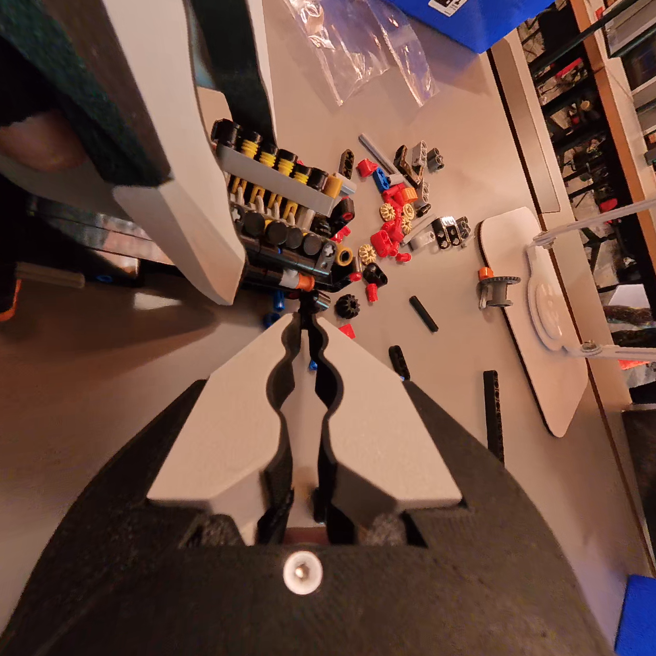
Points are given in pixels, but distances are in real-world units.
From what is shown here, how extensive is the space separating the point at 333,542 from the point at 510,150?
0.47 metres

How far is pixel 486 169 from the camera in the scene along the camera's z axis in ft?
1.19

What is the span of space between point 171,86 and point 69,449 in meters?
0.10

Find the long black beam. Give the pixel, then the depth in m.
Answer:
(493, 414), 0.251 m

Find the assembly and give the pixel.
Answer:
(280, 212)

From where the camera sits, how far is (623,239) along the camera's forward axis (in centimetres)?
156.9

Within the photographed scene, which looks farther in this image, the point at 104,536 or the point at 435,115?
the point at 435,115

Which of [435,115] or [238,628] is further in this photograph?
[435,115]

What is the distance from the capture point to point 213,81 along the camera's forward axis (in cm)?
11.7

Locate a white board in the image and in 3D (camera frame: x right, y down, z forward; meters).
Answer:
(527,359), at (0.183, 0.031, 0.316)

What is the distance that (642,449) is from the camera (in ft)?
1.57

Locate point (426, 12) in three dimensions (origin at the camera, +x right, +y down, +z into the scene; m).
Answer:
(0.084, -0.280, 0.318)

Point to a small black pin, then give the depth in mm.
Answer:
[315, 300], 148 mm

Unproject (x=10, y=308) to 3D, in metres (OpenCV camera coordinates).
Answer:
(-0.087, -0.005, 0.082)

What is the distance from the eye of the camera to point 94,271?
0.10 metres

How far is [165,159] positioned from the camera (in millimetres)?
63

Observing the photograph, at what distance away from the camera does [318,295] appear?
5.82 inches

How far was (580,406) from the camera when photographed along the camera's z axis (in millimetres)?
395

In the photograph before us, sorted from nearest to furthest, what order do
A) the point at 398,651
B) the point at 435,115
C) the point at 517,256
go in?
the point at 398,651 < the point at 435,115 < the point at 517,256

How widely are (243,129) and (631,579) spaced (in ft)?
1.86

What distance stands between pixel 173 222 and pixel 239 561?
2.79 inches
